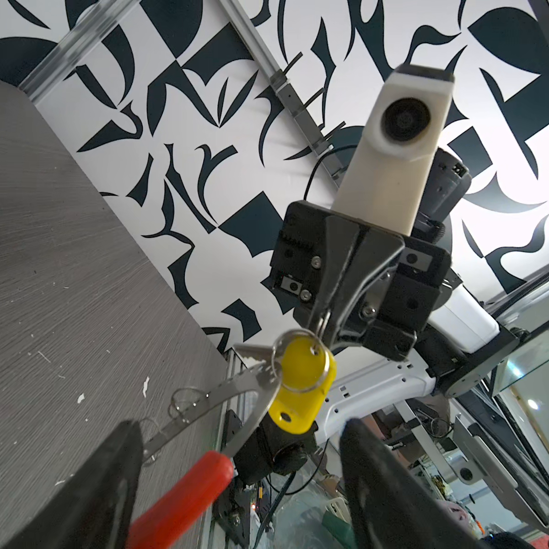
**Question:** How far is the yellow tag at pixel (301, 375) laterally from where the fingertips are?
A. left by 26 millimetres
B. right by 26 millimetres
**Answer:** B. right by 26 millimetres

**Question:** What distance separates the yellow tag at pixel (301, 375) from the camera?
A. 68 millimetres
B. 386 millimetres
C. 216 millimetres
D. 121 millimetres
**Answer:** D. 121 millimetres

